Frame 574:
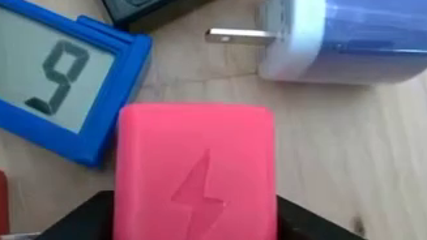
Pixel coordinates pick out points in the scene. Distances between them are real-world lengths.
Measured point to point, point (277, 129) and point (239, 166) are 0.038 meters apart.
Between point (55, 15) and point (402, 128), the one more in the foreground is point (55, 15).
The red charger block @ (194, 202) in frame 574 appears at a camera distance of 0.081 meters.
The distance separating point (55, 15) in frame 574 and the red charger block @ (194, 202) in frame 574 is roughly 0.060 meters.
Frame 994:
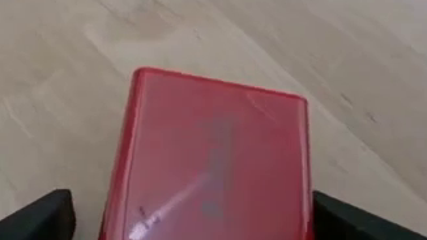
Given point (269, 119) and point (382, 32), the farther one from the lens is point (382, 32).
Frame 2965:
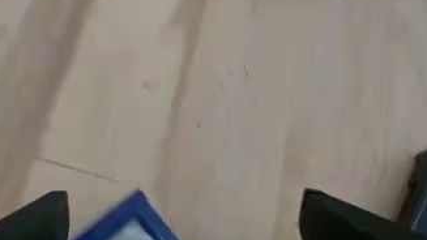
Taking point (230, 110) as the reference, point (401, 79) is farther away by 0.037 meters.
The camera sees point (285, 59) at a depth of 0.195 meters.
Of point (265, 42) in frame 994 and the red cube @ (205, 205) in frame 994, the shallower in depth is the red cube @ (205, 205) in frame 994.
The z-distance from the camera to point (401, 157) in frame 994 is 0.131 meters.
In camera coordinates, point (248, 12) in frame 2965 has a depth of 0.199 meters.
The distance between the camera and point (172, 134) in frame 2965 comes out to 0.163 meters.
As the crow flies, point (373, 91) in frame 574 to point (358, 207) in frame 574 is 0.033 meters.
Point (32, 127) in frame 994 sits 0.106 meters from the camera.
